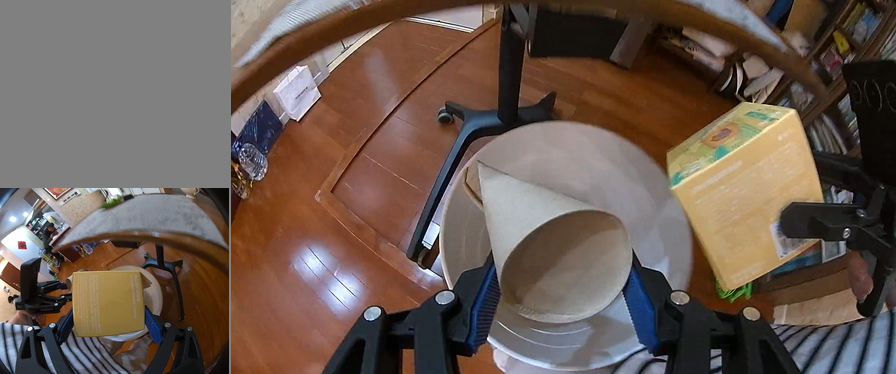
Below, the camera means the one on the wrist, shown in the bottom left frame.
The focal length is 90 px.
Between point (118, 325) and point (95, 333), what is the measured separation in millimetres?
27

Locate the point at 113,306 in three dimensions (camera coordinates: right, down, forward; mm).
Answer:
(3, 24, 93)

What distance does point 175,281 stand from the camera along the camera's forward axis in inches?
21.49

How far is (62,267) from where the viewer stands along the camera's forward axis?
7.034 ft

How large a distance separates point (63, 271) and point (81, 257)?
62.9 centimetres

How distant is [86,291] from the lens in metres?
0.093

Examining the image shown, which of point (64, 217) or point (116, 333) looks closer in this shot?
point (116, 333)

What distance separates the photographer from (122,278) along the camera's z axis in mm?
102

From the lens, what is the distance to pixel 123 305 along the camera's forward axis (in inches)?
3.74

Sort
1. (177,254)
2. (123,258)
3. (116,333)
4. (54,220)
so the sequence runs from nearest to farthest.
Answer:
(116,333), (177,254), (123,258), (54,220)

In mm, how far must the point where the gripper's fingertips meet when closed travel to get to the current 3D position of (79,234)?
195

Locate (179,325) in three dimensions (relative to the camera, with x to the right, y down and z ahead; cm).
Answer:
(56.4, 33.1, 49.4)

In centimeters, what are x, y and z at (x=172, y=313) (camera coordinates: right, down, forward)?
(51.4, 24.1, 57.3)

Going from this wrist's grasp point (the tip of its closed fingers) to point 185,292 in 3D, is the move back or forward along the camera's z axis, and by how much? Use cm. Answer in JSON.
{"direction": "forward", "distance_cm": 45.5}

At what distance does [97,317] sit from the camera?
0.089 meters

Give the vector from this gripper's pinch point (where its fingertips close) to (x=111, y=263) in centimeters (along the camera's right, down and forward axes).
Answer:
(1.5, -34.3, 108.8)

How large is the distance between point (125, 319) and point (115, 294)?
3.1 cm

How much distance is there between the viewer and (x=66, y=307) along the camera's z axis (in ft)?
4.356

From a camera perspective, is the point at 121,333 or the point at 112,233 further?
the point at 112,233

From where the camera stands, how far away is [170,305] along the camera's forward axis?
2.017 feet

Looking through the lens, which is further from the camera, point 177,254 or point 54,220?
point 54,220

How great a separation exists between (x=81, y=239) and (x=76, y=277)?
11.8 centimetres

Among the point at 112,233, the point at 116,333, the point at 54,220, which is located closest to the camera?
the point at 116,333

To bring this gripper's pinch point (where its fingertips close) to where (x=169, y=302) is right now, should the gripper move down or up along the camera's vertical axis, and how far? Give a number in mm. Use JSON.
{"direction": "down", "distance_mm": 116}

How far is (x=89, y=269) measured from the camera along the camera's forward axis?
1415mm

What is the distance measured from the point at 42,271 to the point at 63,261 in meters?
0.713

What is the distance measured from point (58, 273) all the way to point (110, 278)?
8.208 feet
